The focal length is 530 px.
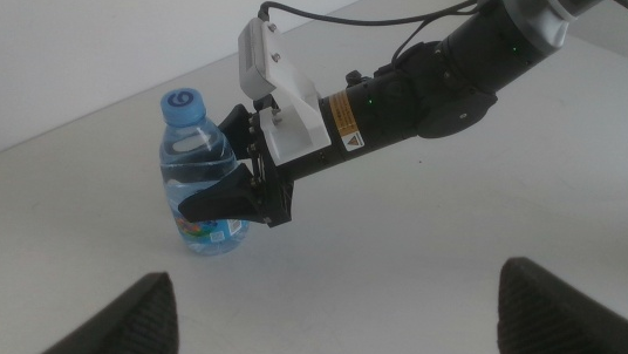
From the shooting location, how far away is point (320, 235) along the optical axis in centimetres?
51.0

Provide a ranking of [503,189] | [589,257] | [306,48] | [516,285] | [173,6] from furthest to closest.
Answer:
[306,48], [173,6], [503,189], [589,257], [516,285]

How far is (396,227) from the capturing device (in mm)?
509

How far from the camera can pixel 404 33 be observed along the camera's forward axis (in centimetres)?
78.5

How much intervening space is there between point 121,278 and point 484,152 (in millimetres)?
391

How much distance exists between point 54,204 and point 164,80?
23.4cm

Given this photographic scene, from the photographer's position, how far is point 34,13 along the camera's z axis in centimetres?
57.9

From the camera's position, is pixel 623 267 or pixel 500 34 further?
pixel 623 267

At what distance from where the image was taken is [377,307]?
1.467ft

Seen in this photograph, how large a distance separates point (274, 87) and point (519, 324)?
28.2cm

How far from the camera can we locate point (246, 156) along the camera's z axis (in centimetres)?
44.6

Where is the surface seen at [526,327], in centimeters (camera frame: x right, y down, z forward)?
(4.2, 2.9, 10.3)

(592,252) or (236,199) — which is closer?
(236,199)

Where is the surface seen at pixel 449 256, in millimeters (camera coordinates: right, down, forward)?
(123, 72, 480)

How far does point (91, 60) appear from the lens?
2.124 feet

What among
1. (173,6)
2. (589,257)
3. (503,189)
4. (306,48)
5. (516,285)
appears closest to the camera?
(516,285)

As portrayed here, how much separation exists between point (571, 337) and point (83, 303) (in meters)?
0.466

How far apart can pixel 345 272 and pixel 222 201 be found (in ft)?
0.435

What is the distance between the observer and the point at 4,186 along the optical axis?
1.965 feet

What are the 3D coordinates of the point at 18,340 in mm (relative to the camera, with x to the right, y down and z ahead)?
(-246, 136, 453)

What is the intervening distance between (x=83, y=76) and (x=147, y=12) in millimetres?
109

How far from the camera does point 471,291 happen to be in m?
0.451

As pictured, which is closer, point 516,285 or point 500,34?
point 516,285
